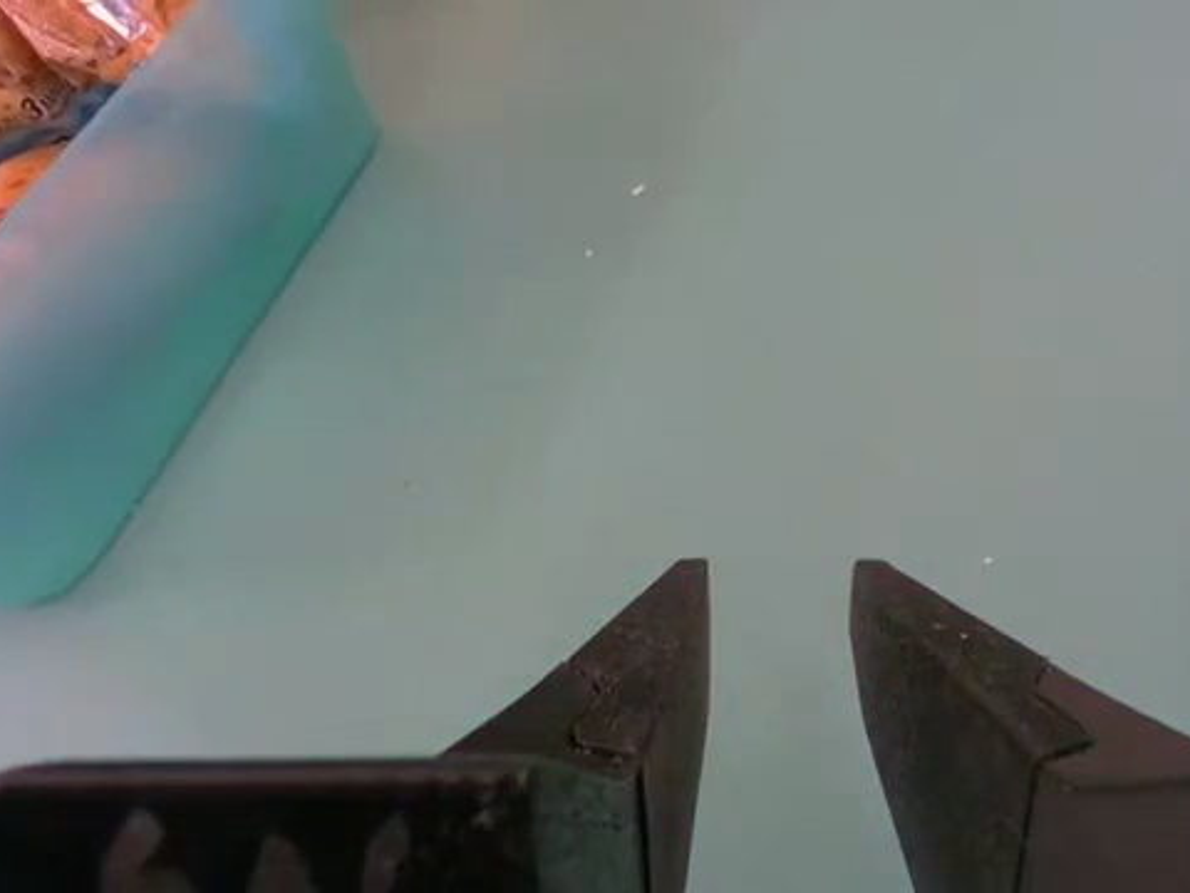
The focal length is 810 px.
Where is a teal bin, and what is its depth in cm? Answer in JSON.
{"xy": [75, 343], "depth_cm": 17.5}
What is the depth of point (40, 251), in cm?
16.2
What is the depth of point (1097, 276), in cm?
19.9
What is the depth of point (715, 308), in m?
0.209
